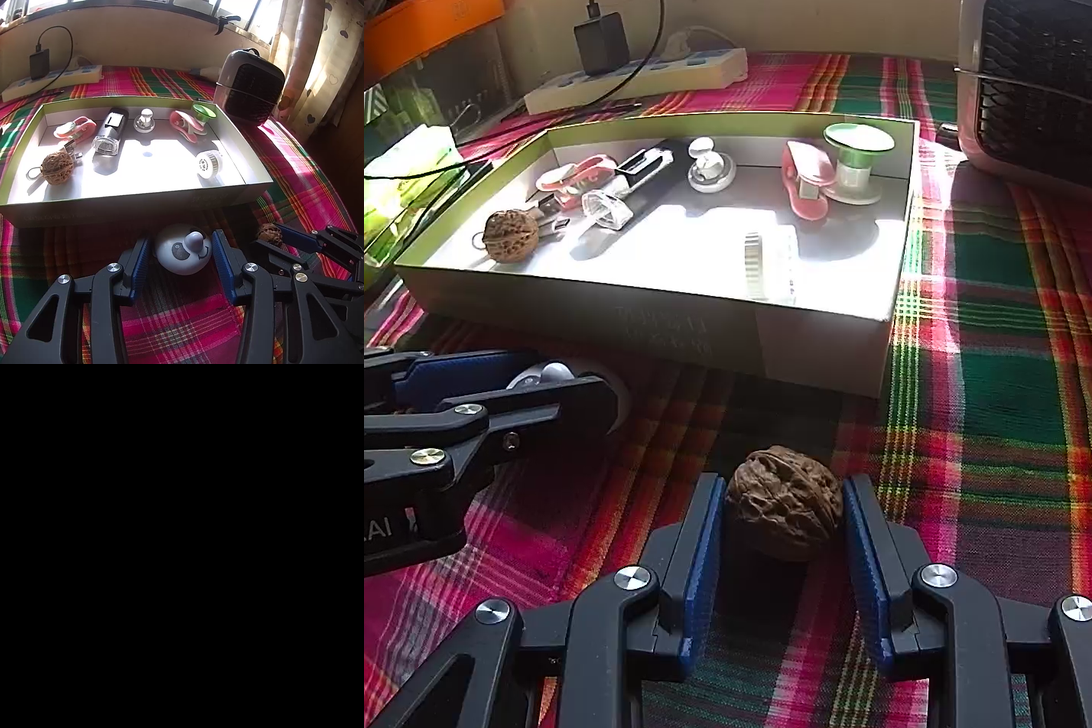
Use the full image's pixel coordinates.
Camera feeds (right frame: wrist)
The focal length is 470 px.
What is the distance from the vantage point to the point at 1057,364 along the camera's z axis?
13.8cm

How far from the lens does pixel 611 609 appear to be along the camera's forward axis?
2.79 inches

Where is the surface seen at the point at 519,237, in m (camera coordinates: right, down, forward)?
(-0.109, -0.065, 0.220)

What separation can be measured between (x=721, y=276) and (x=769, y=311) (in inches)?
2.76

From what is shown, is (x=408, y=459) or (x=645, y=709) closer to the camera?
(x=408, y=459)

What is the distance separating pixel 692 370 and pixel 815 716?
0.384 ft

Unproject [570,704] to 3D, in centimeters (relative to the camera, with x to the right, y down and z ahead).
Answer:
(-2.3, 4.6, 5.0)

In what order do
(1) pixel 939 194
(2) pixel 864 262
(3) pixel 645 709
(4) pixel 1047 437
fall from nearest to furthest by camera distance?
(3) pixel 645 709 → (4) pixel 1047 437 → (2) pixel 864 262 → (1) pixel 939 194

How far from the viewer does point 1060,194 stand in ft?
0.651

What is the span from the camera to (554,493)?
0.143 meters

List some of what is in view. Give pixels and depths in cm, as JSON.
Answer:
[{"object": "brown walnut", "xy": [782, 503], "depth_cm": 10.4}]

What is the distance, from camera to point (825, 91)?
1.139ft

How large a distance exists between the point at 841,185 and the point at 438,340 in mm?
214

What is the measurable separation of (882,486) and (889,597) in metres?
0.058

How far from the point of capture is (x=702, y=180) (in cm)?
23.3

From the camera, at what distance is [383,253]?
1.072ft

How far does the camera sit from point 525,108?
1.636 feet

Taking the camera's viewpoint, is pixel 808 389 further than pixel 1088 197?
No
